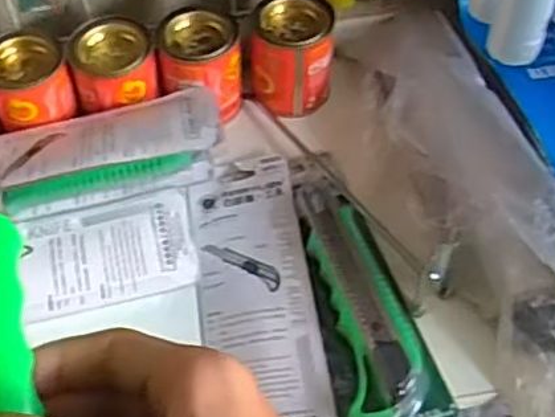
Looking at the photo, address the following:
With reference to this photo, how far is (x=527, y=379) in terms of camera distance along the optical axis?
42.3 centimetres

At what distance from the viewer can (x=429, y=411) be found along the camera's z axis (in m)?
0.42

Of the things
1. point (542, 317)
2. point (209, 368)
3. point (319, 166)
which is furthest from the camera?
point (319, 166)

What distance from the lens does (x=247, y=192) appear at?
0.51 meters

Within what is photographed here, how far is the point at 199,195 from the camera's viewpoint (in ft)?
1.67

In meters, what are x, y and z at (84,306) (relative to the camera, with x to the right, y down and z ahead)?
(-0.111, 0.056, 0.438)

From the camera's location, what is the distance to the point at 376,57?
550 millimetres

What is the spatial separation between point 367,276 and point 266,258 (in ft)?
0.20

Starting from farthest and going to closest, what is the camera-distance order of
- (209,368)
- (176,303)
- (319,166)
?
(319,166), (176,303), (209,368)

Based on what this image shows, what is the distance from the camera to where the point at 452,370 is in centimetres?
43.9

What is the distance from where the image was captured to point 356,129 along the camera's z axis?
1.729 feet

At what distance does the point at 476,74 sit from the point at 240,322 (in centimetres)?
21.0

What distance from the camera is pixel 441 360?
442 mm

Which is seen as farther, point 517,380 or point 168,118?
point 168,118

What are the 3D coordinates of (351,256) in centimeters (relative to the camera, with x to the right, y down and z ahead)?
(4.3, 2.8, 46.1)

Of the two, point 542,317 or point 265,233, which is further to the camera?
point 265,233

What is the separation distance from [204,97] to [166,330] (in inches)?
5.82

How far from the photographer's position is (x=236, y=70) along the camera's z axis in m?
0.52

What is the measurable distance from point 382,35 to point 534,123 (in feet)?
0.45

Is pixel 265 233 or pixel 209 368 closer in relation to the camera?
pixel 209 368

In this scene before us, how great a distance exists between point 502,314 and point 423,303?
0.05 metres

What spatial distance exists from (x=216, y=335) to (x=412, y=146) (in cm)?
17.0

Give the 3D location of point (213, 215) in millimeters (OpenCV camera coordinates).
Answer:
(-41, 4, 497)
